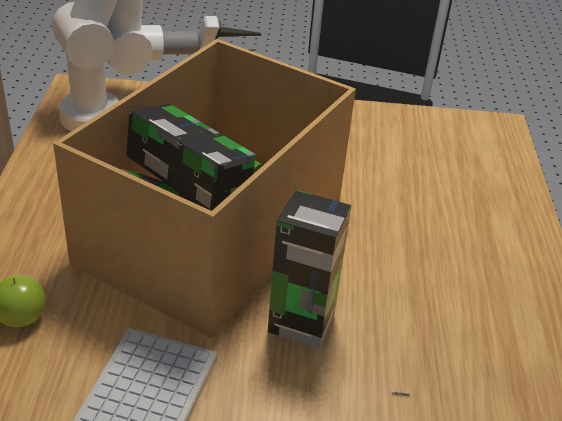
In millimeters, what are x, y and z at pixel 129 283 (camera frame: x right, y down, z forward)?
(-217, 105, 1156)

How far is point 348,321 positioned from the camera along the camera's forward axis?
1161 mm

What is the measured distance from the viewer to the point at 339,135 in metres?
1.255

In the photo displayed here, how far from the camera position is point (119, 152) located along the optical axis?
3.956 ft

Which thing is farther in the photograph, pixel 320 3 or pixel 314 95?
pixel 320 3

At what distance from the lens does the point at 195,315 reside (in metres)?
1.110

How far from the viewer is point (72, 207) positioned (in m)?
1.131

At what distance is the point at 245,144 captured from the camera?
1.418 m

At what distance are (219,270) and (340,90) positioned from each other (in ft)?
1.213

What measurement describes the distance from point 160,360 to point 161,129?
31.4cm

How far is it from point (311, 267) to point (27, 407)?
0.397 meters

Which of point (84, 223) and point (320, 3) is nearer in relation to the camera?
point (84, 223)

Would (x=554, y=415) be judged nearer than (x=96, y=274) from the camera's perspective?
Yes

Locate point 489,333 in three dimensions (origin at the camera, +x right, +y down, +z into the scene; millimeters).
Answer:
(301, 177, 1162)

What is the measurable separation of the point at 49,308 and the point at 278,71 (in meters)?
0.509

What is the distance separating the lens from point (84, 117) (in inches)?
57.48

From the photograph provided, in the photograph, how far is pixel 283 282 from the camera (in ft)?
3.492

